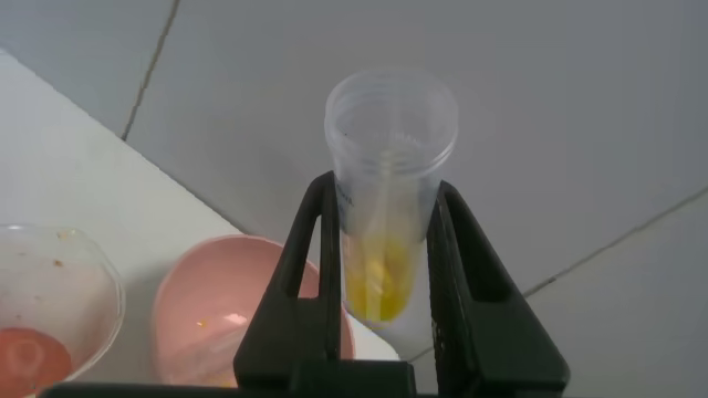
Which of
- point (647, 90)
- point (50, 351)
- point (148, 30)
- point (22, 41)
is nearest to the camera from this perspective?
point (50, 351)

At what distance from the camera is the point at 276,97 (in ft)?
0.99

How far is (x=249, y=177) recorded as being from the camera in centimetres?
34.9

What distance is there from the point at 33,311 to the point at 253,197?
185mm

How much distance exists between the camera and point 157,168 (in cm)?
36.8

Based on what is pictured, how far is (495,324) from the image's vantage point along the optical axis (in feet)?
0.24

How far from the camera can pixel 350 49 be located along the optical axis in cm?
27.0

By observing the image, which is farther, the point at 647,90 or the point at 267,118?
the point at 267,118

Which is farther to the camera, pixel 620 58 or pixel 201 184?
pixel 201 184

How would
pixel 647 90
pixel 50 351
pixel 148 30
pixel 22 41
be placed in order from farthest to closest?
pixel 22 41
pixel 148 30
pixel 647 90
pixel 50 351

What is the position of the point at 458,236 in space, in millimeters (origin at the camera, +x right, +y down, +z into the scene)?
(29, 9, 98)

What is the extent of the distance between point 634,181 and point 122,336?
39.7cm

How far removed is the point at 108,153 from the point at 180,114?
3.33 inches

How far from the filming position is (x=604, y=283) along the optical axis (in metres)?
0.32

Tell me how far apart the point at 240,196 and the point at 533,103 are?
10.76 inches

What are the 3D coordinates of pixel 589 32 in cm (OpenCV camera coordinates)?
(15.6, -11.2, 23.3)

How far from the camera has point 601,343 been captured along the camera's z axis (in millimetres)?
351

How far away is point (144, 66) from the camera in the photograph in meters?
0.32

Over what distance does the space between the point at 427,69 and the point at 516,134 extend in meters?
0.08

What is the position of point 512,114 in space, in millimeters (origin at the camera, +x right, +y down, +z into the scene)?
(121, -66, 268)

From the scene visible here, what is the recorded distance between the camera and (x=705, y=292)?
304mm

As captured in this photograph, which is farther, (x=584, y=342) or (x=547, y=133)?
(x=584, y=342)

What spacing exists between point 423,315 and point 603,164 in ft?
0.74
